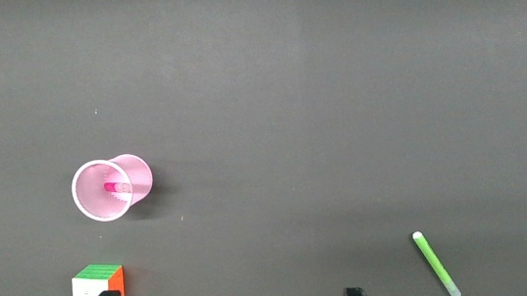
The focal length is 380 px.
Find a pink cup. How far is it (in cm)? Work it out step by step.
Position in the image: (99, 179)
Edges: (72, 196), (152, 180)
Size in pixels = √((152 - 72)² + (196 - 180)²) = 82 px
Physical size ≈ 12.2 cm
Distance from the camera = focal length × physical size / size in pixels = 380 × 12.2 / 82 = 56.5 cm
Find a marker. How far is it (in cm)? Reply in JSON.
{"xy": [417, 236], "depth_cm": 61.0}
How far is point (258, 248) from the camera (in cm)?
64.2
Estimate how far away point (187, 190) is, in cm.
63.5
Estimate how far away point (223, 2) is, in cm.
58.2
